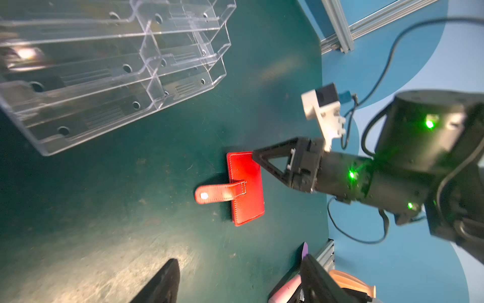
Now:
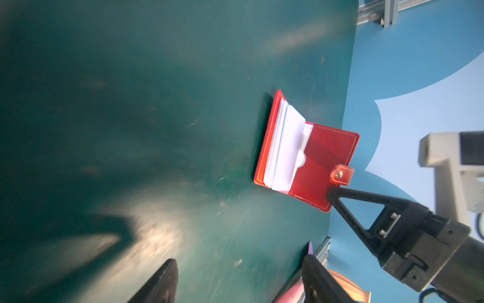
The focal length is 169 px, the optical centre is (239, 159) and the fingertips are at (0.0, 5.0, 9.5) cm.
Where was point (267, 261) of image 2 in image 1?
[260, 257]
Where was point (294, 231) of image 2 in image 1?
[287, 233]
